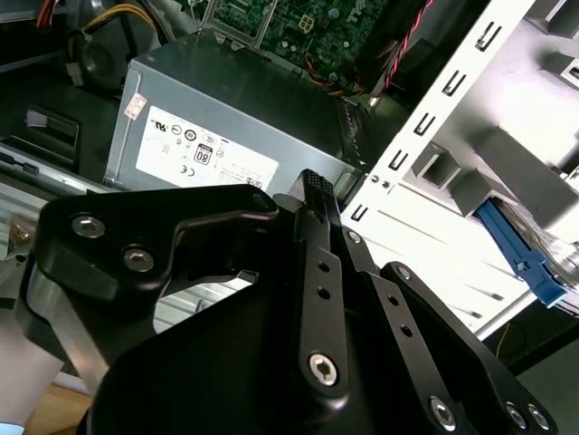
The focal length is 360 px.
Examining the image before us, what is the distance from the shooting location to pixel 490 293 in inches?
18.41

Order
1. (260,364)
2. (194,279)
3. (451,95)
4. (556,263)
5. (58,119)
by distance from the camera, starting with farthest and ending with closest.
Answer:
(556,263)
(58,119)
(451,95)
(194,279)
(260,364)

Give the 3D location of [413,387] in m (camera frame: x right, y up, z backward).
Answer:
(0.024, -0.033, -0.067)

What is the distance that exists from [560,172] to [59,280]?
426 millimetres

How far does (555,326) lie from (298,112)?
1971 mm

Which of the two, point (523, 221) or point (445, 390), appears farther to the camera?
point (523, 221)

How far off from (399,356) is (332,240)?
5.7cm

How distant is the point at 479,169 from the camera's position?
14.36 inches

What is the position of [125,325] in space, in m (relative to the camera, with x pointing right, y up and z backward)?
(-0.032, -0.022, -0.070)

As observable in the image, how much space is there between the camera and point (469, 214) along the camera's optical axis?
1.152 ft

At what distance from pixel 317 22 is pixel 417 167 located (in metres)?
0.157

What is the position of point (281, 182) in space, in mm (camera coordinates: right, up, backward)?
(-4, 20, -216)

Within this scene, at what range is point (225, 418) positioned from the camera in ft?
0.187

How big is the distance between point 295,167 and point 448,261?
1.033 ft

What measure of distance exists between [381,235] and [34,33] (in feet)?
1.246

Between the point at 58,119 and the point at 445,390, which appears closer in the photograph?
the point at 445,390

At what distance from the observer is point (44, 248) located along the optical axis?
0.068m

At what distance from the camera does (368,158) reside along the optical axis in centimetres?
22.7

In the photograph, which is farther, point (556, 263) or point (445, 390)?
point (556, 263)

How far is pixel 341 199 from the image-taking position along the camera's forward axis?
21.8 cm

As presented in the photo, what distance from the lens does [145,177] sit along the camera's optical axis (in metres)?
0.220

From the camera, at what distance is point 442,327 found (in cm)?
10.0

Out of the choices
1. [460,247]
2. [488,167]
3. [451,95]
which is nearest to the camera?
[451,95]
